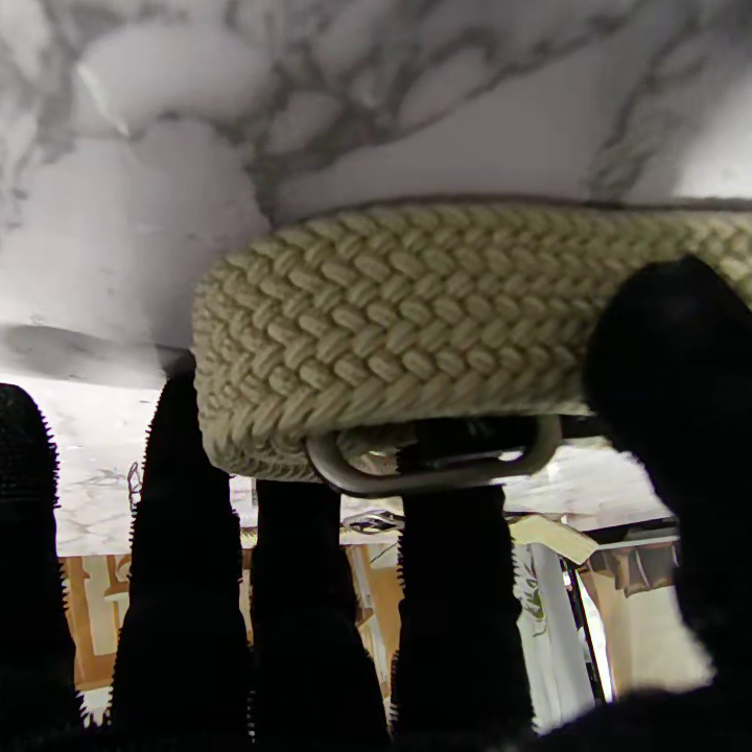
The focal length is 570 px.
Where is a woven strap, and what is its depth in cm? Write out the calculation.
Pixel: (398, 314)
Endpoints: (512, 202), (543, 412)
Size in the image = sqrt((543 - 512)^2 + (412 - 202)^2) = 212 px
Real size ≈ 3.2 cm
Distance from the camera = focal length * real size / size in the image = 570 * 3.2 / 212 = 8.6 cm
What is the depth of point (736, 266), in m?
0.094
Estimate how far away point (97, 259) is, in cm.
9.6
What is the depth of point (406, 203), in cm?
8.9
